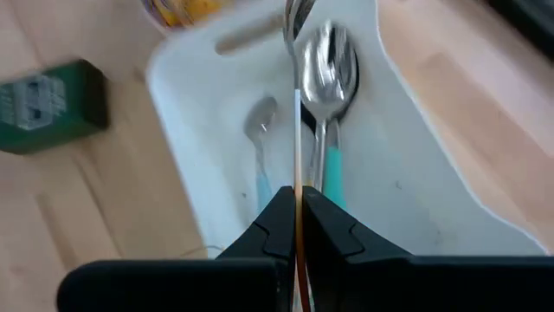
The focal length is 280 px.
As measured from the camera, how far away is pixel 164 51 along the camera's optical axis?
0.160m

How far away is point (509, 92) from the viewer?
8.46 inches

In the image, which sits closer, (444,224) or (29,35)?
(444,224)

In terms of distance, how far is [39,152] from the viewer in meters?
0.246

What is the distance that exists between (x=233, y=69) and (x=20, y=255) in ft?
0.747

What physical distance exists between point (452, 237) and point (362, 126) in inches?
3.82

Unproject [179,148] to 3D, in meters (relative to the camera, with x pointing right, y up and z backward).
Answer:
(-0.053, 0.004, -0.157)

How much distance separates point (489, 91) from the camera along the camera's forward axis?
0.710ft

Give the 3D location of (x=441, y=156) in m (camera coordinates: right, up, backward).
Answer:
(0.116, -0.001, -0.195)

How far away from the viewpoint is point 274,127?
0.221 meters

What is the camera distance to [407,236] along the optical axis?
0.635 ft

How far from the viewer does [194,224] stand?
217 millimetres

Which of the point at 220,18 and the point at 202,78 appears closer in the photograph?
the point at 220,18

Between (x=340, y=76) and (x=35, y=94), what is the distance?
9.42 inches

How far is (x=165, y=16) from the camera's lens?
176 mm

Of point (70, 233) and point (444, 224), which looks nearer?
point (444, 224)

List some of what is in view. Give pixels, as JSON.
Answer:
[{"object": "thin upright strip", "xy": [299, 130]}]

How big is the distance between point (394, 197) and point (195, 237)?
0.151m
